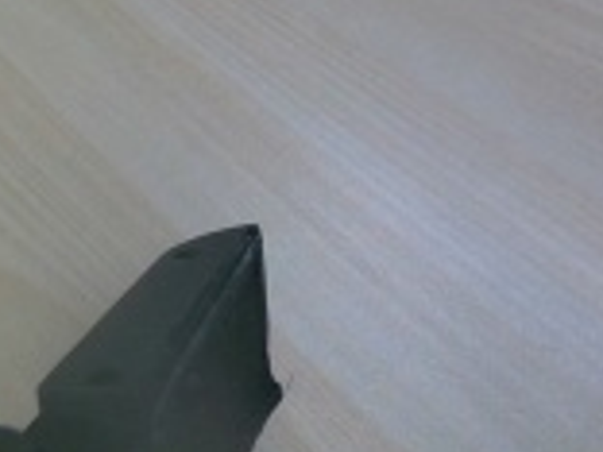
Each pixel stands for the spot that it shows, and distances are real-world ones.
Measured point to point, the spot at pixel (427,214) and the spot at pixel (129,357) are 9.7 centimeters apart.
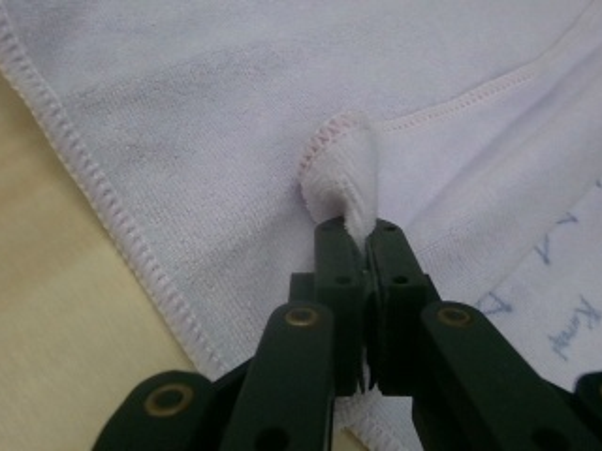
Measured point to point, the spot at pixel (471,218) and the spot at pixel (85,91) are 13.4 centimeters apart.
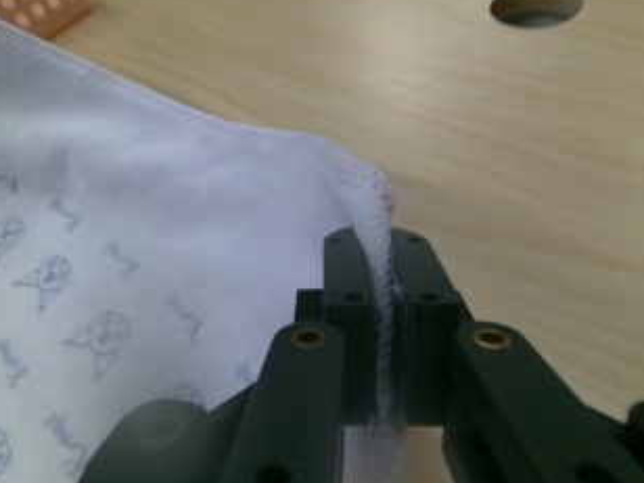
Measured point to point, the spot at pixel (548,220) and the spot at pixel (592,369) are 5.9 centimeters apart.
